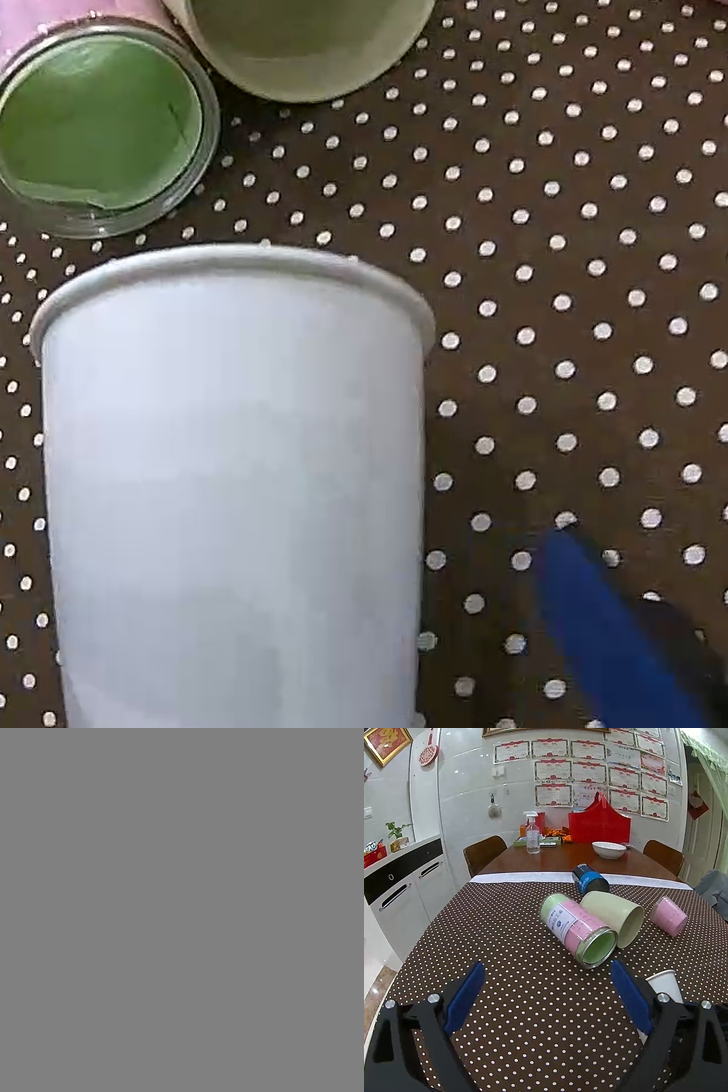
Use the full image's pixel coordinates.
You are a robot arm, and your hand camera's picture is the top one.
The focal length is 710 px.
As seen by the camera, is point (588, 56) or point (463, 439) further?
point (588, 56)

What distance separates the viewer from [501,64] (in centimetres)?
19.3

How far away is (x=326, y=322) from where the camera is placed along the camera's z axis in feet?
0.312

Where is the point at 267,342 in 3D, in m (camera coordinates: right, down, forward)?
(-0.012, -0.003, 0.091)

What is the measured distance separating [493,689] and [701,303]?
0.302ft

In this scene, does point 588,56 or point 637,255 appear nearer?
point 637,255

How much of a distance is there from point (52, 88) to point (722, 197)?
175mm

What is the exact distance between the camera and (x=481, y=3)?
0.685ft

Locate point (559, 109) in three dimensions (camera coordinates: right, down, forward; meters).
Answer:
(0.055, -0.068, 0.180)

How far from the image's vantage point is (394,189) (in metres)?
0.185

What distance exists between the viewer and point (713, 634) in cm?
11.5

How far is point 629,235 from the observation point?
158 millimetres

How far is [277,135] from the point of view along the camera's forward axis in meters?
0.207

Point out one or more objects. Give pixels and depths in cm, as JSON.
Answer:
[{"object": "white paper cup", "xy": [237, 559], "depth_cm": 8.6}]

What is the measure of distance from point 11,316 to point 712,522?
0.208 m

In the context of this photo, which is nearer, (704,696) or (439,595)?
(704,696)

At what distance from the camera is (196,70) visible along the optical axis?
179mm

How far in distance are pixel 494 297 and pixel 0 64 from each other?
0.142 m
